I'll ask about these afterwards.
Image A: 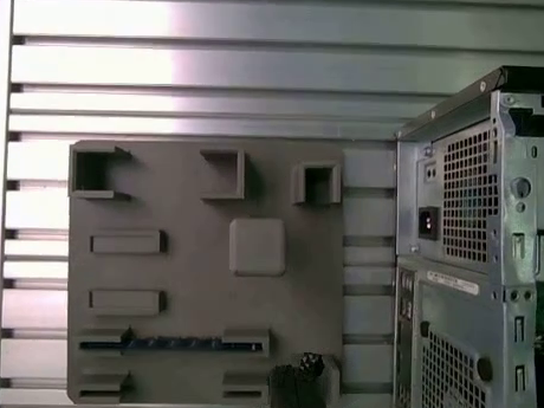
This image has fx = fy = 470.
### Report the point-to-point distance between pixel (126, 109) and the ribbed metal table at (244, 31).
Looks like 4.5 inches.

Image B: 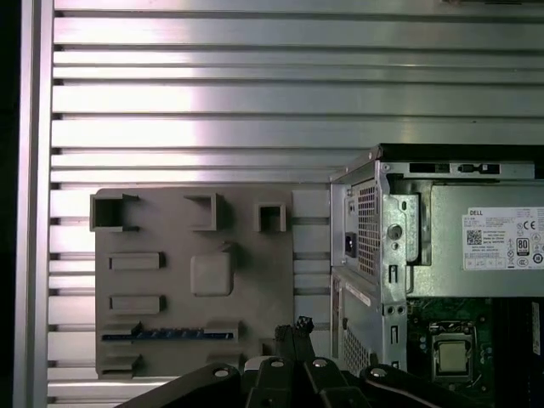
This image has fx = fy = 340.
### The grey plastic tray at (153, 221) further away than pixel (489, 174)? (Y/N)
Y.

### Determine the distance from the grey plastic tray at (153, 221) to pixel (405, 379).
About 12.7 inches apart.

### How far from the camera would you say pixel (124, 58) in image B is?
I'd say 15.1 inches.

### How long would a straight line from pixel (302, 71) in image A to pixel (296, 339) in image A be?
~8.6 inches

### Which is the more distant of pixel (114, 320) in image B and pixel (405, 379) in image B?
It's pixel (114, 320) in image B.

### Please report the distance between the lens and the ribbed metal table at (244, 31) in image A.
Depth: 15.1 inches.

